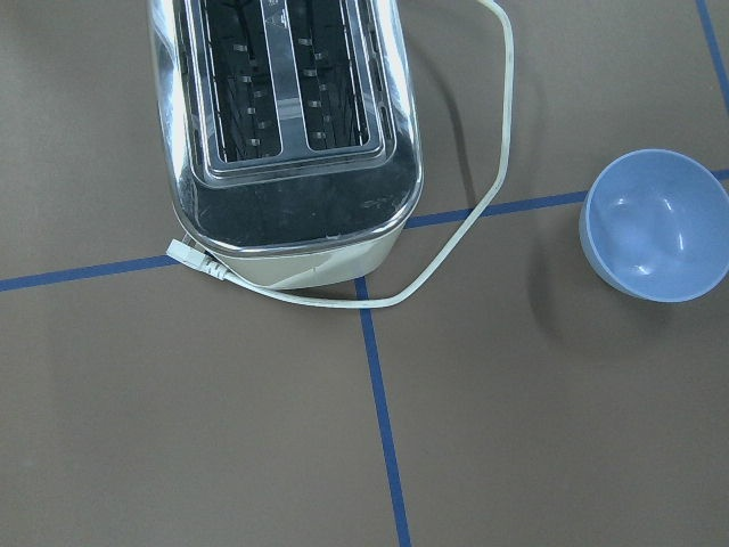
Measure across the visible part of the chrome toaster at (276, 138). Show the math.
True size ≈ 14.8 cm
Edge pixels: (164, 151), (416, 122)
Apparent size = sqrt((416 - 164)^2 + (151 - 122)^2) = 254 px
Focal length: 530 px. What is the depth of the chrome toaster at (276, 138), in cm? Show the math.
Distance = focal length * true size / apparent size = 530 * 14.8 / 254 = 30.9 cm
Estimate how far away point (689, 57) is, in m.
0.538
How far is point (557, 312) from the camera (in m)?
0.491
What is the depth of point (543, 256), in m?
0.499
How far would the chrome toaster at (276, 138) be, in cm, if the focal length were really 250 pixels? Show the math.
Distance = focal length * true size / apparent size = 250 * 14.8 / 254 = 14.6 cm
